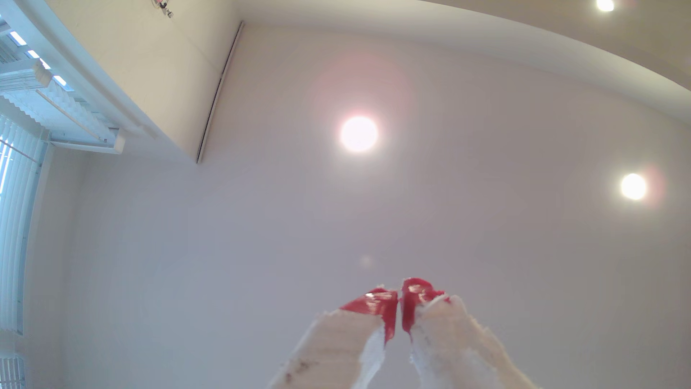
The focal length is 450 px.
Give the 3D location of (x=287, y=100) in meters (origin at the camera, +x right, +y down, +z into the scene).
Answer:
(-0.114, -0.157, 0.651)

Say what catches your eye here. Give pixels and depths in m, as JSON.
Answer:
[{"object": "ceiling", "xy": [261, 224], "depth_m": 0.620}]

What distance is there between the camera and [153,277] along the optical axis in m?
0.61

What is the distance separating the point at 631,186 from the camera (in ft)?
2.06

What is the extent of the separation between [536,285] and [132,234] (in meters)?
0.63

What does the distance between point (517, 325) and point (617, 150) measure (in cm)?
34.5

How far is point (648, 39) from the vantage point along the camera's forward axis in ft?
1.91

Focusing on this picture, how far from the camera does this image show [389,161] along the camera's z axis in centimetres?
63.4

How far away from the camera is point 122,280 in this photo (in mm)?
609

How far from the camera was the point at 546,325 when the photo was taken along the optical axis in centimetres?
59.3

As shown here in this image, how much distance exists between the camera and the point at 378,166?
633 millimetres

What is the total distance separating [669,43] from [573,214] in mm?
418

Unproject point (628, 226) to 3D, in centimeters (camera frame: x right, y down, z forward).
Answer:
(44.6, 3.8, 61.8)

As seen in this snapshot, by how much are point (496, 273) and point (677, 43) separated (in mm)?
600

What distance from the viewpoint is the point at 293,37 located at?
2.206ft
